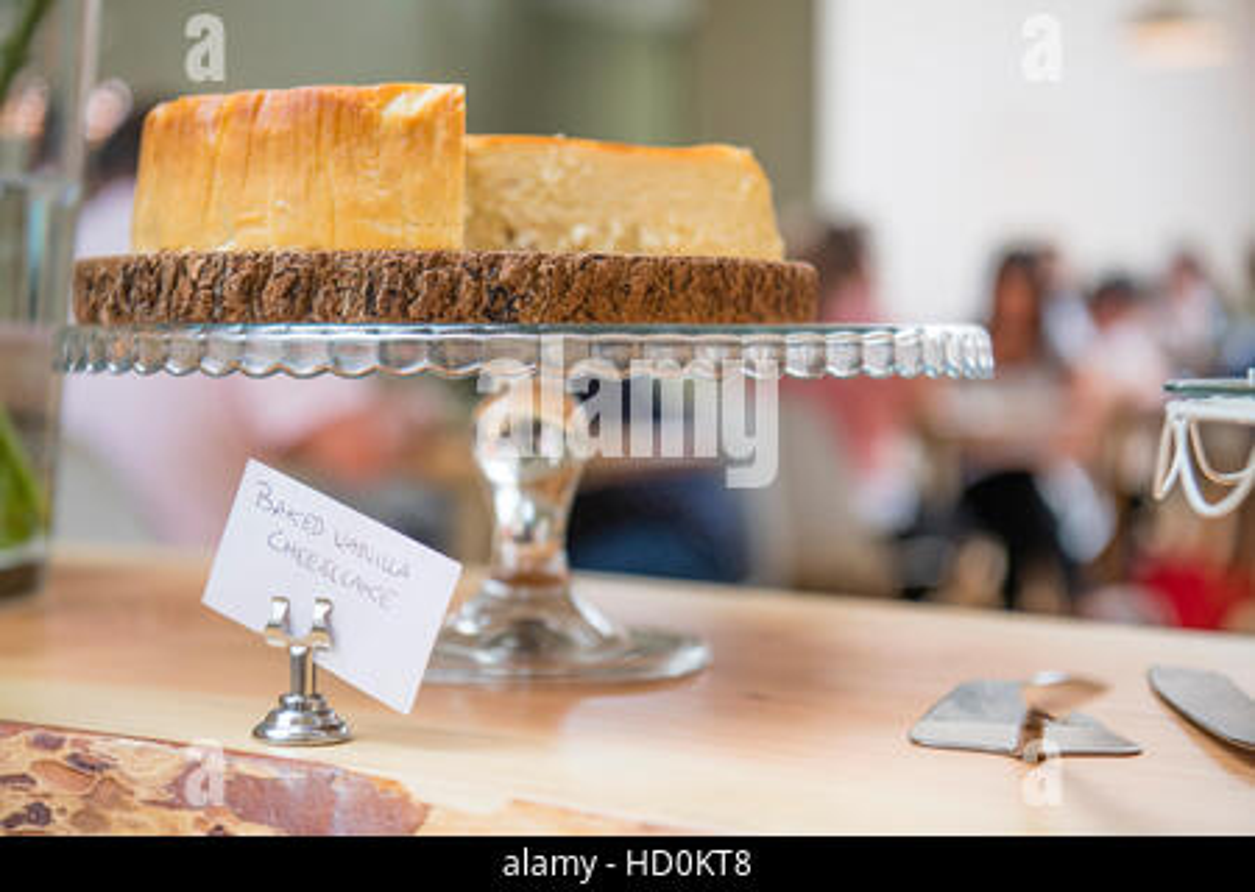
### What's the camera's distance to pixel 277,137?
About 77 cm.

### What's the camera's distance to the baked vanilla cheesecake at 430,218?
About 77 cm.

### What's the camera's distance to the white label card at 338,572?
About 73 cm.

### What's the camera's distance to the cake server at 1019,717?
About 76 cm.

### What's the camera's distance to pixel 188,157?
About 80 cm.

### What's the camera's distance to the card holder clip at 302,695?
About 75 cm.

